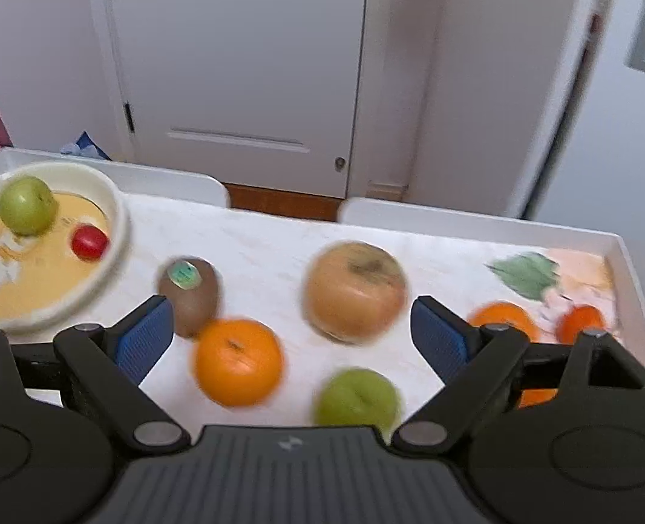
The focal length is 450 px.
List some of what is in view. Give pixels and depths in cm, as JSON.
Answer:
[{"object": "kiwi", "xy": [189, 287], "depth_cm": 31.2}, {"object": "brownish round fruit", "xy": [356, 290], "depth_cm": 29.3}, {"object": "smaller green apple", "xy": [359, 399], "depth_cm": 25.5}, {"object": "small red fruit", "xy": [89, 242], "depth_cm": 34.0}, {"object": "table", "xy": [634, 284], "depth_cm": 33.0}, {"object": "cream plate", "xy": [120, 212], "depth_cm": 35.8}]

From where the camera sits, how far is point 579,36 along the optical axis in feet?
1.001

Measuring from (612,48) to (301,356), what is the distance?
0.371 metres

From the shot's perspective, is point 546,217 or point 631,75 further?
point 546,217

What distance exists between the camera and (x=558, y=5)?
0.318 metres

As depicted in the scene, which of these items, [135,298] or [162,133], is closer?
[135,298]

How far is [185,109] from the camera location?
134.5 cm

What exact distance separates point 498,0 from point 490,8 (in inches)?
1.53

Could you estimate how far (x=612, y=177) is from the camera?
0.408m

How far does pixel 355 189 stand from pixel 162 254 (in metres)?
1.181

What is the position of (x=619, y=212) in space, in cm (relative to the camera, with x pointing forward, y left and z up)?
(44.2, -34.8, 4.4)

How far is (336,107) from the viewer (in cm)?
127.0

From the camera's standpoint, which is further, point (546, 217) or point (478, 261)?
point (546, 217)

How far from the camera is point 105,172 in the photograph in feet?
1.302

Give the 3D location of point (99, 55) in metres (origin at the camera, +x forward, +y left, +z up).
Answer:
(1.195, 0.707, 0.641)

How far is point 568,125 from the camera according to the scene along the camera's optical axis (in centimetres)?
37.8

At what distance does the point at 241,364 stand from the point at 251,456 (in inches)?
8.55

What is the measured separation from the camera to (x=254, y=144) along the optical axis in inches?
55.76
